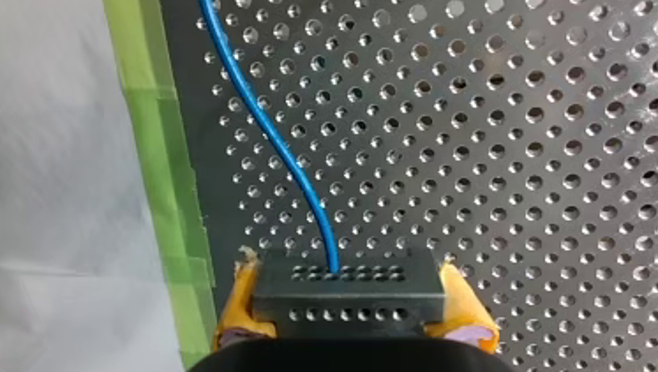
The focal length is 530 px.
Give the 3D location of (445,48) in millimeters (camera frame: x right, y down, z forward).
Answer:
(64, -76, 296)

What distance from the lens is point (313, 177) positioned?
348 mm

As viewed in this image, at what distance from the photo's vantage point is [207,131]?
14.07 inches

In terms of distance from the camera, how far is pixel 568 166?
30.0 centimetres

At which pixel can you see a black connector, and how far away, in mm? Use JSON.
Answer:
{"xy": [351, 312], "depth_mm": 110}

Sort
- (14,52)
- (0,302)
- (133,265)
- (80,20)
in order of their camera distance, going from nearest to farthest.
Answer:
1. (80,20)
2. (14,52)
3. (133,265)
4. (0,302)

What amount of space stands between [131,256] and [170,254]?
1.55 inches

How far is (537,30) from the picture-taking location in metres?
0.280

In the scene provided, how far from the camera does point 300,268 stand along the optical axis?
12.1cm

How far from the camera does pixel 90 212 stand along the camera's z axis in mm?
423

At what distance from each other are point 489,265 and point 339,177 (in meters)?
0.111

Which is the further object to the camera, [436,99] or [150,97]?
[150,97]

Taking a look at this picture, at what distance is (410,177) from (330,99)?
0.224ft

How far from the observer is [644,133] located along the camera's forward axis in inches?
11.13

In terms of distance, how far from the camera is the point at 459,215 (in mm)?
332

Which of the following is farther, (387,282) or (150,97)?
(150,97)

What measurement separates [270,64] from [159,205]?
14.2 cm

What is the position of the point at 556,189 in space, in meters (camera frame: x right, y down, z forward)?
(0.132, 0.002, 0.307)
